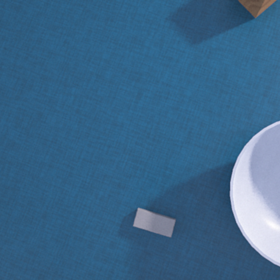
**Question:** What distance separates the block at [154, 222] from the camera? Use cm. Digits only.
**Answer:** 38.2

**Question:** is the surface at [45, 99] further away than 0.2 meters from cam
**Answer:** yes

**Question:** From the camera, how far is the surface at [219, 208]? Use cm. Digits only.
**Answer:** 38.5

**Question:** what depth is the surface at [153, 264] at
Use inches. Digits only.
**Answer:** 15.3

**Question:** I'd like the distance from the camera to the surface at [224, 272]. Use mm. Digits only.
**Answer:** 377

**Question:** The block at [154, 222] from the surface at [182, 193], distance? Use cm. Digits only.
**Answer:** 5.2

